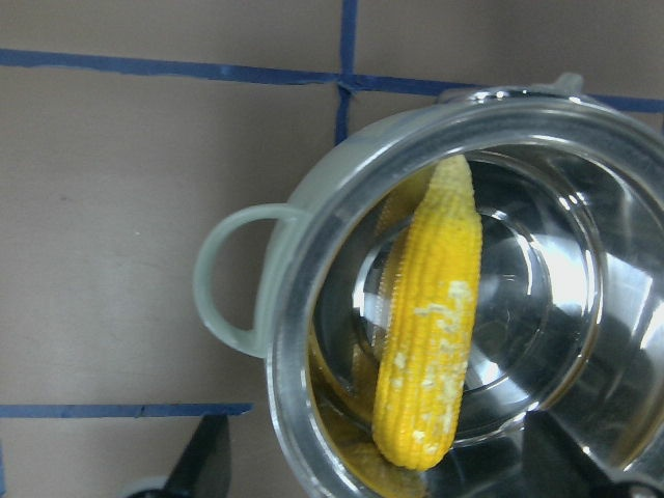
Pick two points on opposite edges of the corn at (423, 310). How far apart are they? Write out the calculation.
Physical size ~ 4.8 cm
Edge pixels: (392, 305), (473, 318)
Size in pixels = sqrt((473 - 392)**2 + (318 - 305)**2) = 82 px
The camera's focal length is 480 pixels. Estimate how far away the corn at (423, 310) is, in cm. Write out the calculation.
Depth = focal length * physical size / size in pixels = 480 * 4.8 / 82 = 28.1 cm
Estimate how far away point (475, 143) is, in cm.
22.1
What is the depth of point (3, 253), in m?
0.329
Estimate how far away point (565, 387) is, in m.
0.334
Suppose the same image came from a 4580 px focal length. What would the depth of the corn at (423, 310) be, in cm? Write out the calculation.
Depth = focal length * physical size / size in pixels = 4580 * 4.8 / 82 = 268.1 cm
